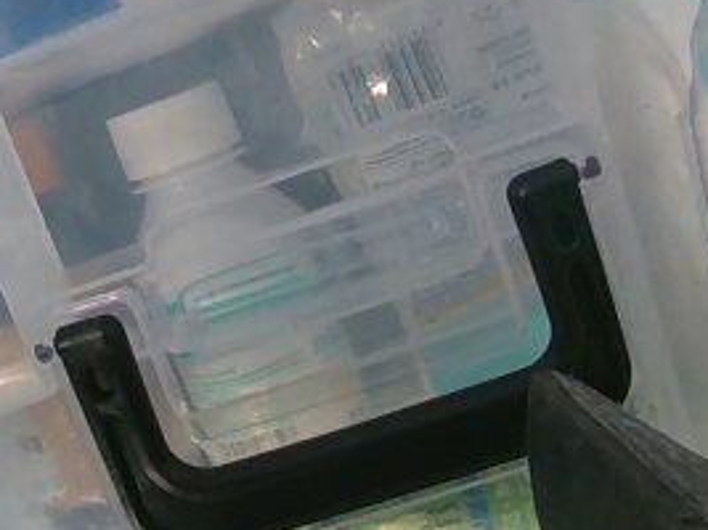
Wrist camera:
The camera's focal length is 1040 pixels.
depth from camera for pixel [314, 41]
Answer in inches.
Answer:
5.8 inches
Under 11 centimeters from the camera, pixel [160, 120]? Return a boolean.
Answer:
false
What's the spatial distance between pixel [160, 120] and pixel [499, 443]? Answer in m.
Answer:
0.068 meters
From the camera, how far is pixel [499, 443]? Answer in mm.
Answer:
153 millimeters
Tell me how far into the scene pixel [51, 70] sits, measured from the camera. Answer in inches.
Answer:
5.7 inches
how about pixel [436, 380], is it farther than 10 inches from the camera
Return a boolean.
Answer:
false
